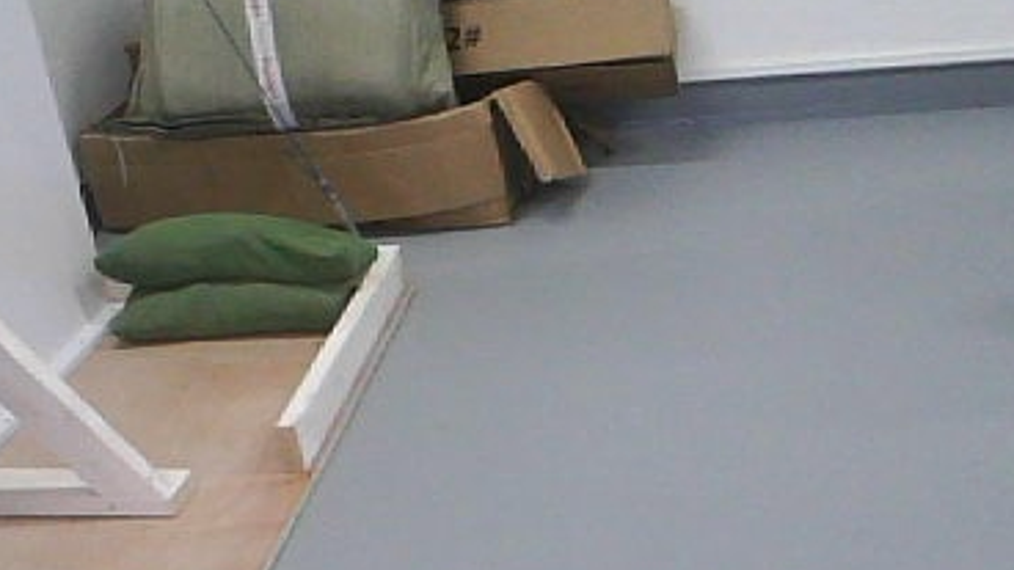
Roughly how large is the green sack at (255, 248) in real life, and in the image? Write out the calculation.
Actual size ≈ 46.9 cm
Edges: (102, 253), (370, 245)
Size in the image = √((370 − 102)² + (253 − 245)²) = 268 px
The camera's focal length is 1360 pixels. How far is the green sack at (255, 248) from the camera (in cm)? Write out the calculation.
Distance from the camera = focal length × actual size ÷ size in the image = 1360 × 46.9 ÷ 268 = 238.0 cm
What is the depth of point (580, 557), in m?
1.71
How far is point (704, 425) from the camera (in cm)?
196.2
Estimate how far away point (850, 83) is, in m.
3.04
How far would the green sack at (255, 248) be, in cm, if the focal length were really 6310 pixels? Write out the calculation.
Distance from the camera = focal length × actual size ÷ size in the image = 6310 × 46.9 ÷ 268 = 1104.2 cm
